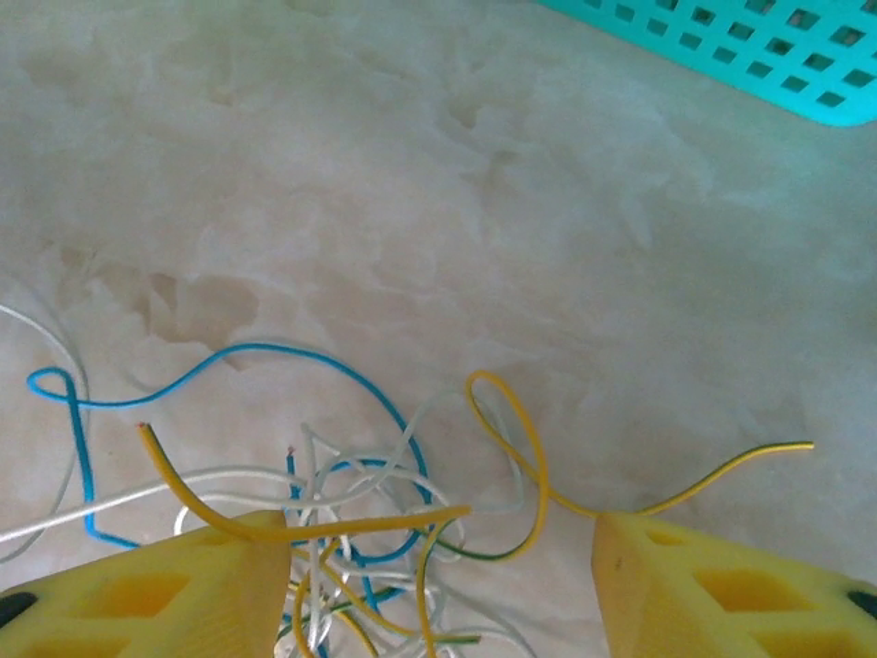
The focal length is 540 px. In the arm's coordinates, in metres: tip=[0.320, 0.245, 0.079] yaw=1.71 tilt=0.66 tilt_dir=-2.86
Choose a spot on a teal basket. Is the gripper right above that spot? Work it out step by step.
Teal basket: pixel (799, 54)
Spot straight below the gripper: (466, 499)
Error right in the picture ≈ 0.092 m
Error up in the picture ≈ 0.115 m
Picture right, in the arm's axes = (cos(yaw), sin(yaw)) = (cos(1.71), sin(1.71)) = (-0.139, 0.990)
Picture up, in the arm's axes = (-sin(yaw), cos(yaw)) = (-0.990, -0.139)
Move = error right · picture right + error up · picture up = 0.092 · (-0.139, 0.990) + 0.115 · (-0.990, -0.139) = (-0.127, 0.075) m
Target = tip + move = (0.320, 0.245) + (-0.127, 0.075) = (0.193, 0.320) m
Distance to move = √((-0.127)² + 0.075²) = 0.147 m
Lined up (within 0.02 m)? 0.147 ≥ 0.02, so no
